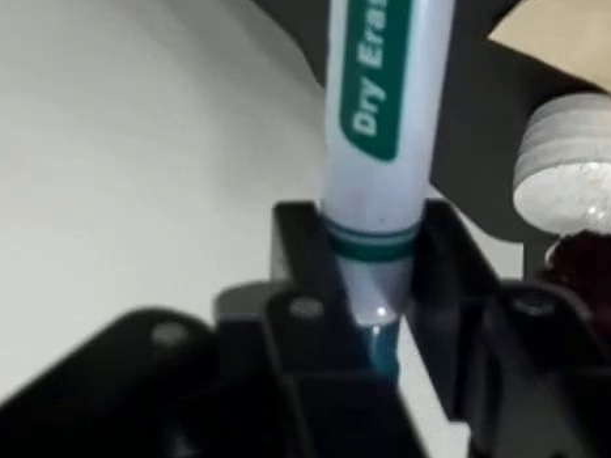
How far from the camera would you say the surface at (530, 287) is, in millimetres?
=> Approximately 137 millimetres.
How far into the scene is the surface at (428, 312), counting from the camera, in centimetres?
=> Its depth is about 15.2 centimetres.
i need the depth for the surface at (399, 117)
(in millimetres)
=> It's roughly 143 millimetres from the lens.
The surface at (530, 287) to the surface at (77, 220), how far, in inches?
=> I get 16.8 inches.
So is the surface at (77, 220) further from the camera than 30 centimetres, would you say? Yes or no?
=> Yes.
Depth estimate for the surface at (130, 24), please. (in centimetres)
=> Approximately 57.6 centimetres.
